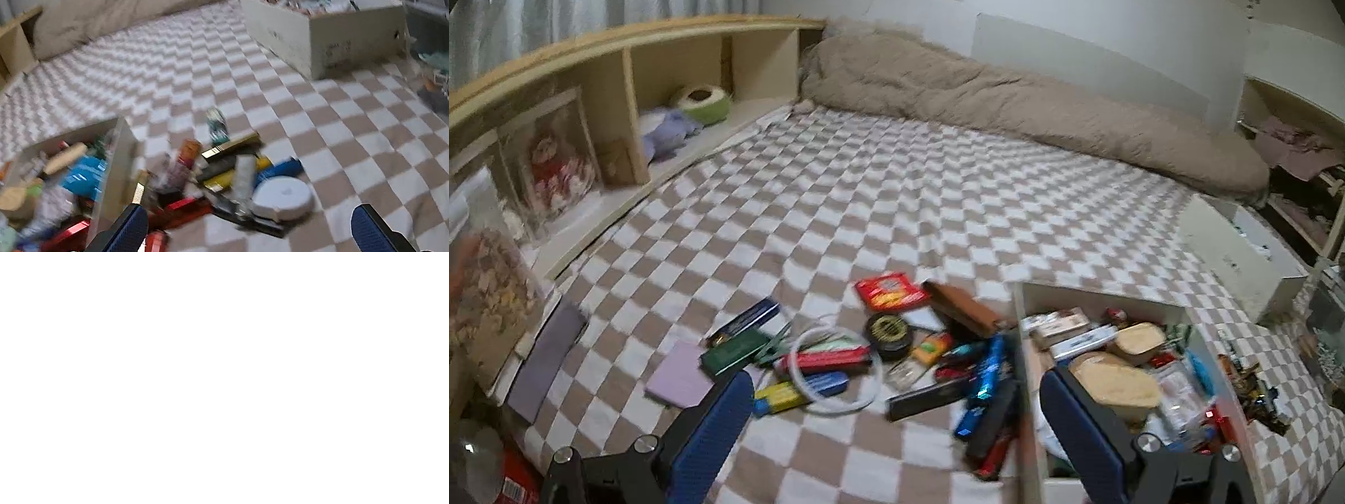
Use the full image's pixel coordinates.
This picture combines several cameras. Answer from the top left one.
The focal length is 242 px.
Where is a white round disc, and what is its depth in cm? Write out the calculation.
Pixel: (281, 197)
Opposite edges: (251, 202), (313, 196)
Apparent span = sqrt((313 - 251)^2 + (202 - 196)^2) = 62 px
Actual span: about 5.8 cm
Depth = focal length * actual span / apparent span = 242 * 5.8 / 62 = 22.6 cm
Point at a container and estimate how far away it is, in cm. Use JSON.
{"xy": [119, 157], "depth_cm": 28.3}
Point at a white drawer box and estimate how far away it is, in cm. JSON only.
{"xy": [327, 40], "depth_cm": 35.1}
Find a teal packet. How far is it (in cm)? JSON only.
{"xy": [216, 123], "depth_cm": 33.5}
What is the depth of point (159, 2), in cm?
88.2
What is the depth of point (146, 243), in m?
0.210
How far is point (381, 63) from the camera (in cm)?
40.6
